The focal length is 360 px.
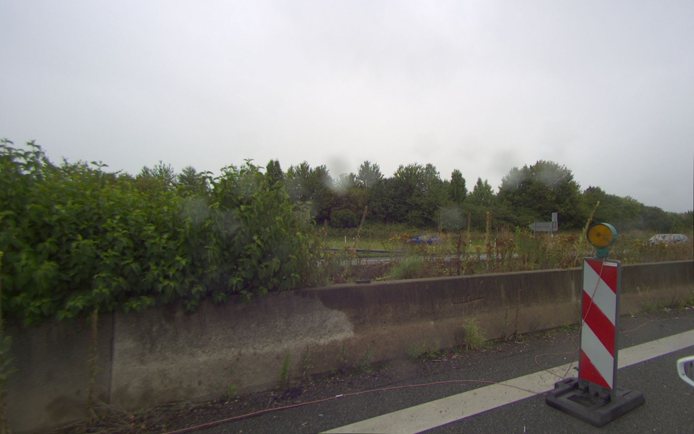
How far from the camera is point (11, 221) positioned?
255cm

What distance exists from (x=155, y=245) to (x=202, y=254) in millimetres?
382

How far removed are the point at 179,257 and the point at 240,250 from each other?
490 millimetres

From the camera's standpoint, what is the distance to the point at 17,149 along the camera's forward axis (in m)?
2.71

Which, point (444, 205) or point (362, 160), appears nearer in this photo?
point (444, 205)

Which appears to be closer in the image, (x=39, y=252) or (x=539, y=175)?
(x=39, y=252)

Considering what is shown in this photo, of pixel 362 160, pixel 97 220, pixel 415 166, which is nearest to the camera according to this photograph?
pixel 97 220

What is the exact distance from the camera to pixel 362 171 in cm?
6617

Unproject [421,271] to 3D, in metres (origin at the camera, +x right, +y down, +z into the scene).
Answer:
(0.95, 0.65, 4.71)

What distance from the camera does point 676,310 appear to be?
6124mm

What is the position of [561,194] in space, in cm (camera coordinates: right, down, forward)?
(3339, -380, 5609)

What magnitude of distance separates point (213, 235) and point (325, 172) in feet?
216

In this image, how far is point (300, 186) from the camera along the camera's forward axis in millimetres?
56847

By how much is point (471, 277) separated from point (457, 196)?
188ft

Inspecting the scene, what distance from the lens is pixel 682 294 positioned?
705 centimetres

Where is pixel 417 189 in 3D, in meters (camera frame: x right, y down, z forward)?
(11.05, -4.67, 57.92)

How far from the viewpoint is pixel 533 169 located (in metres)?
58.6

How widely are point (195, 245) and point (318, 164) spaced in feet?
219

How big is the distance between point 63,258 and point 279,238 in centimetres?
167

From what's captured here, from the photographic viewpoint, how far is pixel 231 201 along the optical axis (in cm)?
322

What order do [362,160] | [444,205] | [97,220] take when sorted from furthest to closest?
[362,160] → [444,205] → [97,220]

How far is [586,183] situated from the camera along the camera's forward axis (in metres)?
64.6

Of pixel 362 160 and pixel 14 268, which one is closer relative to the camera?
pixel 14 268
